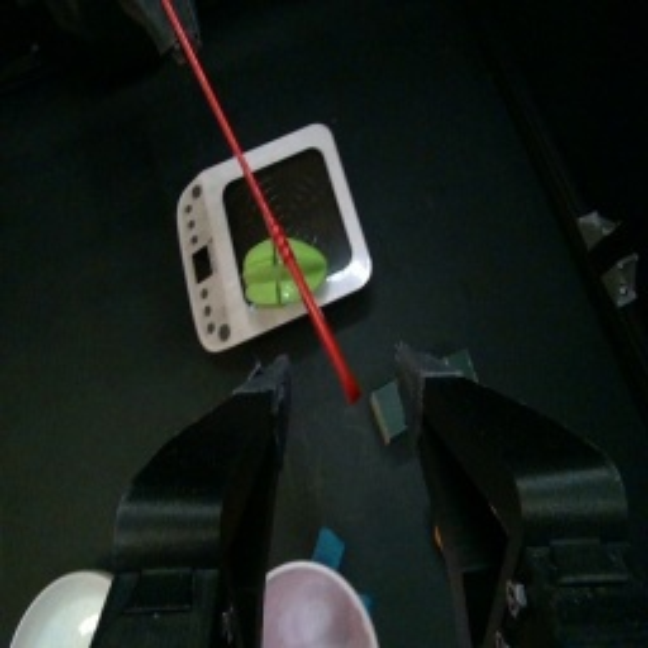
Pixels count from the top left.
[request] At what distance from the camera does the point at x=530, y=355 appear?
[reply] about 38.0 cm
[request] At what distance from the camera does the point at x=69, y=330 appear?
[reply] about 41.3 cm
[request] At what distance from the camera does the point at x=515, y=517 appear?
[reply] about 7.2 cm
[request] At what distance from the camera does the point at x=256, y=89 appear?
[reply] about 47.5 cm
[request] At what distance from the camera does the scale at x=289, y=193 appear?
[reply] about 40.2 cm
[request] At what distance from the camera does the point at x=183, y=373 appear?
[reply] about 39.6 cm
